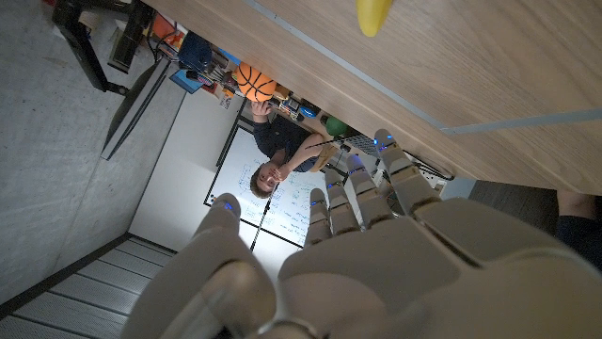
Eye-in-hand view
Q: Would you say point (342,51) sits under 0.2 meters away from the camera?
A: No
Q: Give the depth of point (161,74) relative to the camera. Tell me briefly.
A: The distance between the lens and point (161,74) is 0.711 meters.
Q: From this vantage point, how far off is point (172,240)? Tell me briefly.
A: The distance between the lens and point (172,240) is 2.250 meters.
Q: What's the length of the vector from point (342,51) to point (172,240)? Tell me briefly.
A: The Euclidean distance from point (342,51) to point (172,240) measures 2.548 meters.
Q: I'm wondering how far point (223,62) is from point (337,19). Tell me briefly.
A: The Euclidean distance from point (337,19) to point (223,62) measures 0.686 meters.
